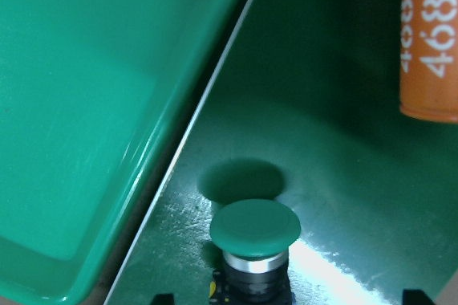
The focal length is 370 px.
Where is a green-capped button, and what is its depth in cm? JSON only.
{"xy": [253, 227], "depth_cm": 15.1}
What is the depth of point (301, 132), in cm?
16.5
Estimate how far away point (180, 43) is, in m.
0.206
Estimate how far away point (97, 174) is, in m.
0.233
